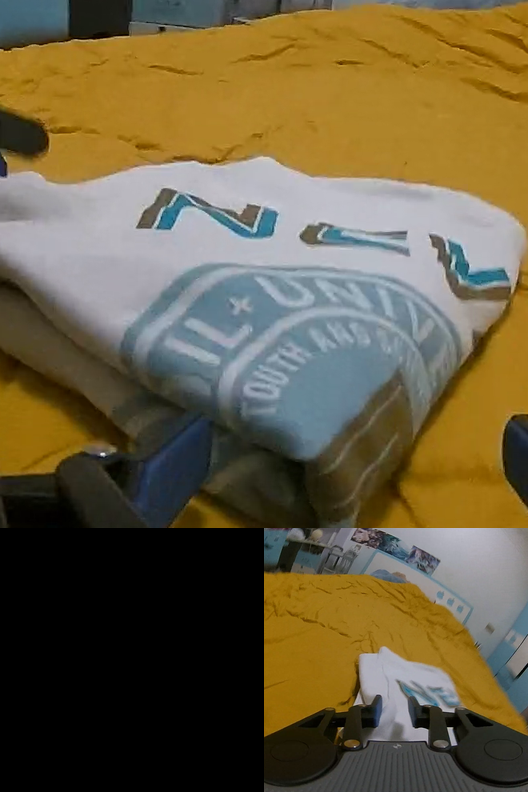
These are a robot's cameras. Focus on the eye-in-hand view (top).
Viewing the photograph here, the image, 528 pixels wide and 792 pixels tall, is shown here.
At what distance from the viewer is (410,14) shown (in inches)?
52.23

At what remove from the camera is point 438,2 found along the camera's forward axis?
4.703ft

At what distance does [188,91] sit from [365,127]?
22.4 centimetres

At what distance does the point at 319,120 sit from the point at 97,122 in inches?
10.16

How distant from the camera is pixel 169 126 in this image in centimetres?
57.8

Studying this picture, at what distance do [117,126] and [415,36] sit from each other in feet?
3.003

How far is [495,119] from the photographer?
0.807 metres

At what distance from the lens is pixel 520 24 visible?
1.335 m

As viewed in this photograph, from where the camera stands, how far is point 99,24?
7.064ft

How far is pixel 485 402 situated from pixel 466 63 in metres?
1.134

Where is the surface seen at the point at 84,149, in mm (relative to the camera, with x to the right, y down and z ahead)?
(-156, -97, 491)

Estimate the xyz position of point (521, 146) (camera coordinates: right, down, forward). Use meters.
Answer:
(0.319, -0.152, 0.692)

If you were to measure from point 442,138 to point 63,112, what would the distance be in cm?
42.6

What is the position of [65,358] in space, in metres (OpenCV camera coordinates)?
(-0.076, 0.035, 0.217)

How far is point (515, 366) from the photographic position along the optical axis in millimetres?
274

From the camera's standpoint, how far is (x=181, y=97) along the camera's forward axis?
692 millimetres

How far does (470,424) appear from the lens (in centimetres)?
23.2
